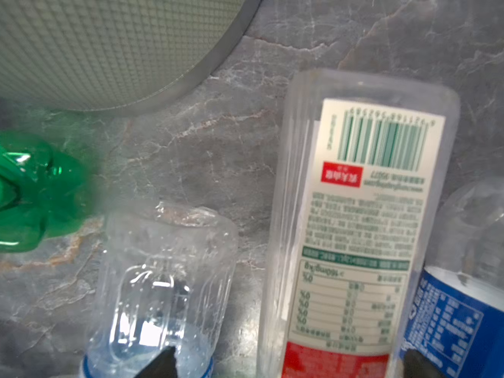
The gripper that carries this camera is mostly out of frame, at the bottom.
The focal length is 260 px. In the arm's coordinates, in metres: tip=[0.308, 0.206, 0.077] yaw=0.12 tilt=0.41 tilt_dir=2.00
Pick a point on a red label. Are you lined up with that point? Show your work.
Red label: pixel (339, 174)
Where the gripper would land: (288, 355)
Offset right in the picture ≈ 0.018 m
Offset up in the picture ≈ 0.065 m
Picture right, in the arm's axes = (cos(yaw), sin(yaw)) = (cos(0.12), sin(0.12)) = (0.993, 0.120)
Picture up, in the arm's axes = (-sin(yaw), cos(yaw)) = (-0.120, 0.993)
Move = offset right × picture right + offset up × picture up = 0.018 × (0.993, 0.120) + 0.065 × (-0.120, 0.993) = (0.010, 0.067) m
Target = tip + move = (0.308, 0.206) + (0.010, 0.067) = (0.318, 0.273) m
Length of the move = √(0.010² + 0.067²) = 0.068 m
Lined up (within 0.02 m)? 0.068 ≥ 0.02, so no
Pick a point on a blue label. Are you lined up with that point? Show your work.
Blue label: pixel (503, 360)
Where the gripper would land: (288, 355)
Offset right in the picture ≈ 0.080 m
Offset up in the picture ≈ 0.001 m
Picture right, in the arm's axes = (cos(yaw), sin(yaw)) = (cos(0.12), sin(0.12)) = (0.993, 0.120)
Picture up, in the arm's axes = (-sin(yaw), cos(yaw)) = (-0.120, 0.993)
Move = offset right × picture right + offset up × picture up = 0.080 × (0.993, 0.120) + 0.001 × (-0.120, 0.993) = (0.079, 0.011) m
Target = tip + move = (0.308, 0.206) + (0.079, 0.011) = (0.387, 0.217) m
Length of the move = √(0.079² + 0.011²) = 0.080 m
Lined up (within 0.02 m)? 0.080 ≥ 0.02, so no
